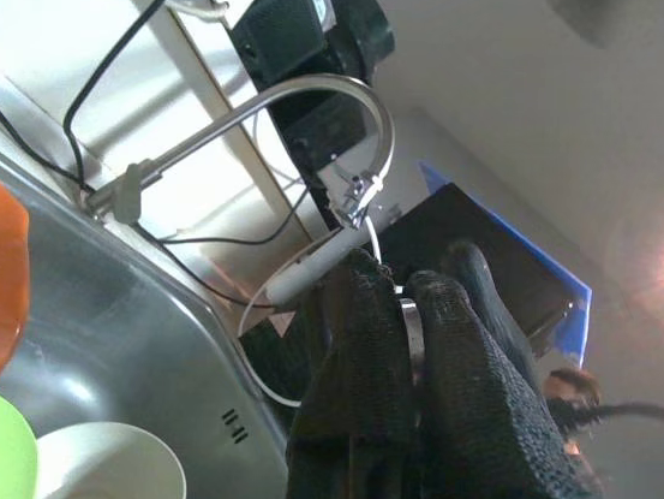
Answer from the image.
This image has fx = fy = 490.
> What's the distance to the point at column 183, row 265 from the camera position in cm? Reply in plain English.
Close to 75.5 centimetres.
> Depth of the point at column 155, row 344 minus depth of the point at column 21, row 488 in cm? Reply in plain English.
It's 22.3 centimetres farther away.
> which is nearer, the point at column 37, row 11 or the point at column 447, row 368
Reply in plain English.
the point at column 447, row 368
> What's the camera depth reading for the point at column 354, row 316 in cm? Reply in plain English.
7.6 centimetres from the camera.
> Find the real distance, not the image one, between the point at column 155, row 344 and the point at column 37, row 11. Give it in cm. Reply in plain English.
About 38.8 centimetres.
